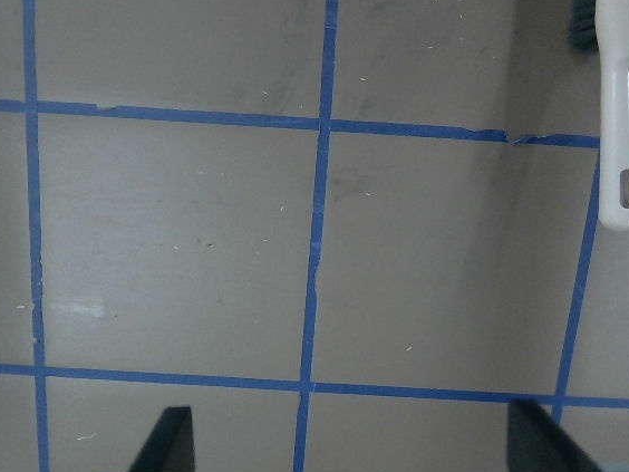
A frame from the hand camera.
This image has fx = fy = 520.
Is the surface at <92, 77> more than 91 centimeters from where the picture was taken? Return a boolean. False
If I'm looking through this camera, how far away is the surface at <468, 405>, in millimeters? I'd say 488 millimeters.
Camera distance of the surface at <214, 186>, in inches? The surface at <214, 186> sits about 17.3 inches away.
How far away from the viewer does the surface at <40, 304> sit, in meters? Maybe 0.460 meters.
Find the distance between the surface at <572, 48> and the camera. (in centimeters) Estimated at 41.9 centimeters.
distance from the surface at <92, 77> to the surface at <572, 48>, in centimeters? ~39.1 centimeters
